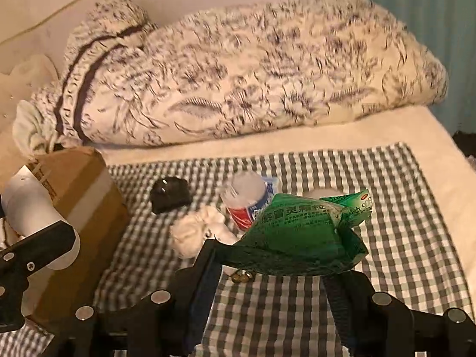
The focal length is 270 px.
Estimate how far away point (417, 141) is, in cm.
49.7
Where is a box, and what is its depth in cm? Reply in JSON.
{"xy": [81, 180], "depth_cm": 31.5}
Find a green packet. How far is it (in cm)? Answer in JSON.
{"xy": [298, 236], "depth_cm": 10.0}
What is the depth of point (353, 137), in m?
0.538
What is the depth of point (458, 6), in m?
0.865
